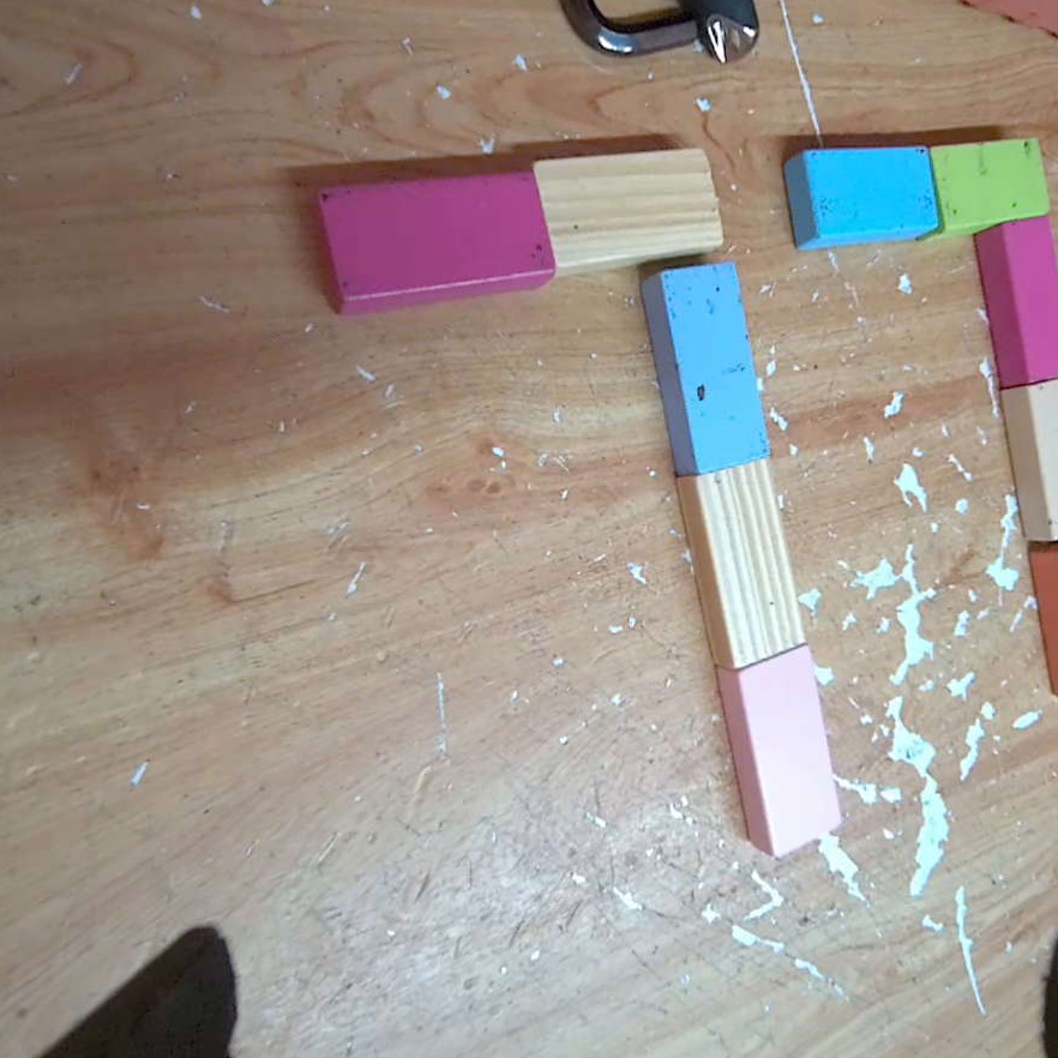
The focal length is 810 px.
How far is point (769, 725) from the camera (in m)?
0.264
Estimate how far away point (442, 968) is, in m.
0.229
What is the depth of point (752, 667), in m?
0.262
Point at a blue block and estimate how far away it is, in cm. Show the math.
Location: (693, 311)
Endpoints: (658, 377), (752, 359)
Apparent span = sqrt((752 - 658)**2 + (377 - 359)**2) = 96 px
Real span ~ 3.1 cm
Distance = focal length * real span / apparent span = 810 * 3.1 / 96 = 26.2 cm
